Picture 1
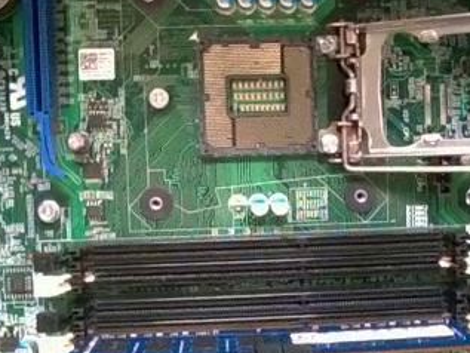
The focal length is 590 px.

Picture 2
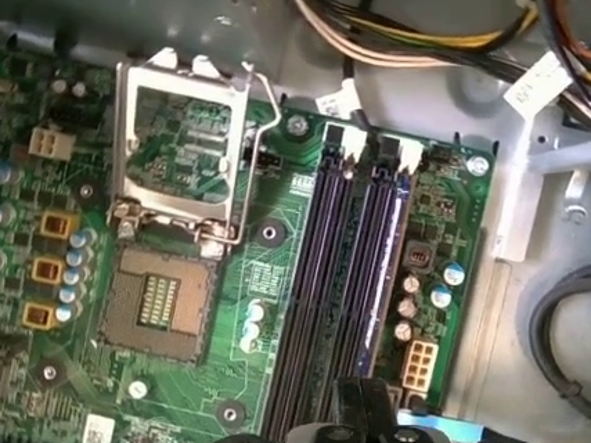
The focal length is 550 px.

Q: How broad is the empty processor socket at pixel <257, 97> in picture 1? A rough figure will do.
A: 39mm
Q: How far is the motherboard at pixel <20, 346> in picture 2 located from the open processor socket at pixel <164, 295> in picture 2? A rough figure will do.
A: 62mm
